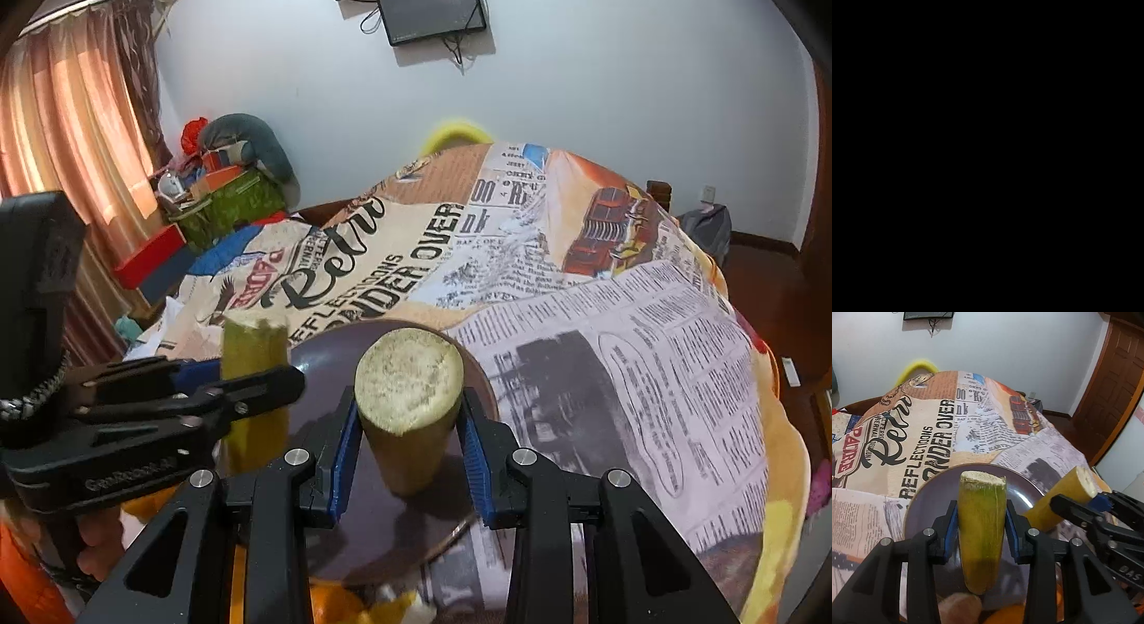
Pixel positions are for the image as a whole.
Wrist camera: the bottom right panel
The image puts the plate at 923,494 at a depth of 17.1 cm.
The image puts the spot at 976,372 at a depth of 120.9 cm.
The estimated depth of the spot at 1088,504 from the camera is 12.8 cm.
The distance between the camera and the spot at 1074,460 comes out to 32.7 cm.
